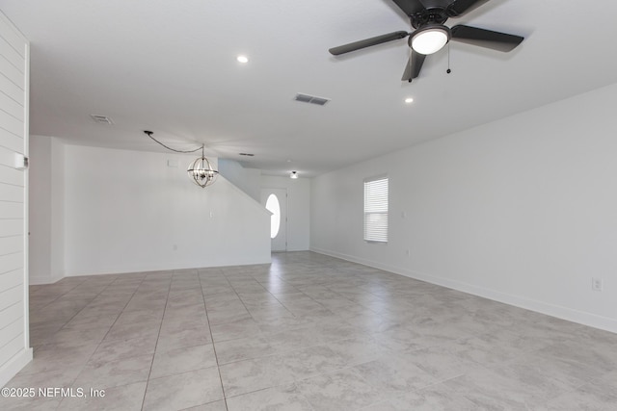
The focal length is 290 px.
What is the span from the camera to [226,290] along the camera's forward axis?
15.3ft

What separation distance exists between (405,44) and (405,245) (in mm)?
4226

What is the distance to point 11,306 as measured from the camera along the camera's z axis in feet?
7.21

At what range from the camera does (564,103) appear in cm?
348

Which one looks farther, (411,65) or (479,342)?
(479,342)

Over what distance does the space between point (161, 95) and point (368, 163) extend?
4.88 m

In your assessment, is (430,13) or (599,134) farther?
(599,134)

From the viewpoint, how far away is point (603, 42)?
2342 millimetres

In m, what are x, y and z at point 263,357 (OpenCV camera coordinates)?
(-0.38, 1.30, 2.46)

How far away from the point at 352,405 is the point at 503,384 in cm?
115

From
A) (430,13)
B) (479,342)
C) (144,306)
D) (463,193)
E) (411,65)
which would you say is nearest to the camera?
(430,13)

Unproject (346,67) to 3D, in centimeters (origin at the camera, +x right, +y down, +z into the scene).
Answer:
(36, -130, 272)

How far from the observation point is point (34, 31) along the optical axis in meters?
2.24

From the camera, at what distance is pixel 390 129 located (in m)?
4.61

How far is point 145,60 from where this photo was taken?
2.61 metres

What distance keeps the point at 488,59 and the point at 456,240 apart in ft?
9.83

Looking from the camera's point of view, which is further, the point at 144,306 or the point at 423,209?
the point at 423,209

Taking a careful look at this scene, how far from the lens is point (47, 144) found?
5.16 metres

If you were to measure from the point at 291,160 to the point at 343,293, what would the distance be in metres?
3.62

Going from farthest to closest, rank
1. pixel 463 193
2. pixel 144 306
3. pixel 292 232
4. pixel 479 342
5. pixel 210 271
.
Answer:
pixel 292 232, pixel 210 271, pixel 463 193, pixel 144 306, pixel 479 342

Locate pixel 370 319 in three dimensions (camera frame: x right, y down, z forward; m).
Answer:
(0.72, 1.32, 3.36)

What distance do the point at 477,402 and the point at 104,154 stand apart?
23.4 feet

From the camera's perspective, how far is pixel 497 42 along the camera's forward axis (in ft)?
6.32
